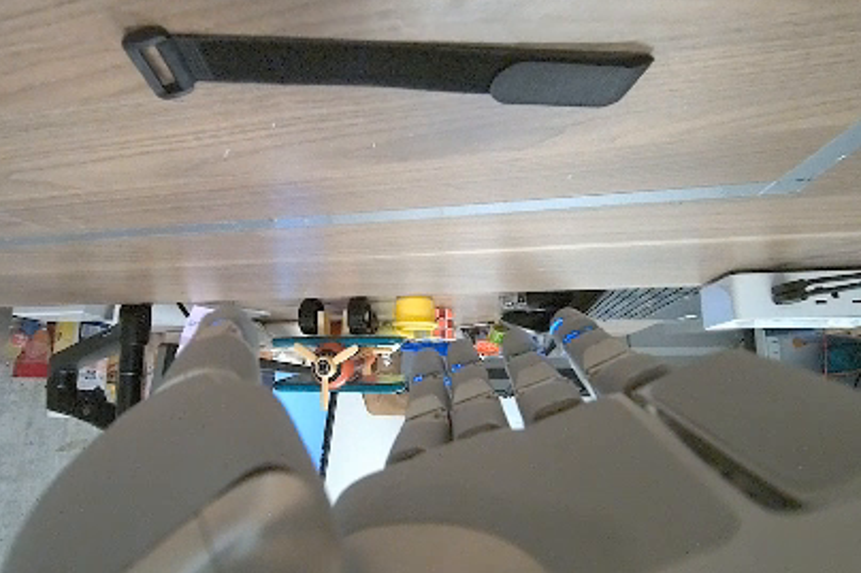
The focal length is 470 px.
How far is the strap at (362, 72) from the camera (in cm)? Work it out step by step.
True size ≈ 19.9 cm
Endpoints: (134, 60), (632, 87)
Size in pixels = sqrt((632 - 134)^2 + (87 - 60)^2) = 499 px
Depth = focal length * true size / size in pixels = 470 * 19.9 / 499 = 18.7 cm
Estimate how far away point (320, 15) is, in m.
0.167
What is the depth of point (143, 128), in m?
0.239
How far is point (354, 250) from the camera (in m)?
0.429
